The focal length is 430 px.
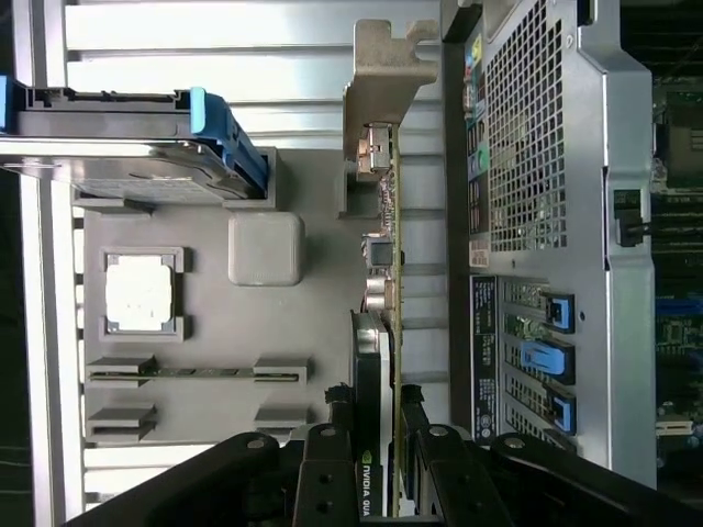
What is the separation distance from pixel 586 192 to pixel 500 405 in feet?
0.610

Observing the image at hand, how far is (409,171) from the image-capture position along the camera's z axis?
315 mm

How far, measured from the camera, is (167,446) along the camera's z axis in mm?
317

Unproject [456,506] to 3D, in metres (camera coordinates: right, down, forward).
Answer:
(0.019, 0.042, 0.075)

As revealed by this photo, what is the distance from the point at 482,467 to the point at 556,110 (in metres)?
0.151

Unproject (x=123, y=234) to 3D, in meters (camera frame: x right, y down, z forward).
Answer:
(-0.161, -0.025, 0.304)

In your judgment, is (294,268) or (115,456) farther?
(115,456)

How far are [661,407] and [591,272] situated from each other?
0.219m

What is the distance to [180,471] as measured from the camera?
0.288 ft

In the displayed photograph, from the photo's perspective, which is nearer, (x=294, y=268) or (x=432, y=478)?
(x=432, y=478)

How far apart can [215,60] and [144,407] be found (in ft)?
0.835

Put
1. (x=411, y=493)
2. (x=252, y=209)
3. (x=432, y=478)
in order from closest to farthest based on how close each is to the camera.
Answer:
1. (x=432, y=478)
2. (x=411, y=493)
3. (x=252, y=209)

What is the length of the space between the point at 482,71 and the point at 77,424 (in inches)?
14.60

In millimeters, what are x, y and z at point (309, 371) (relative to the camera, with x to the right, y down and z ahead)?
(-30, 74, 312)

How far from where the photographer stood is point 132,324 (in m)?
0.292

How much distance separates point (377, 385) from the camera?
0.451ft

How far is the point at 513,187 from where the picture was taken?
0.227 m

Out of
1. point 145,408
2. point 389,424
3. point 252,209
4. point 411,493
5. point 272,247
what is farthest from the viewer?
point 145,408

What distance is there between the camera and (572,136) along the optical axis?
166mm

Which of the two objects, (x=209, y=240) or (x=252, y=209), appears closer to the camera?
(x=252, y=209)

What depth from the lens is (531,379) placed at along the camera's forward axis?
245mm

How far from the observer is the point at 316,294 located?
31.1 centimetres

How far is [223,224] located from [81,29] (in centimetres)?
17.5
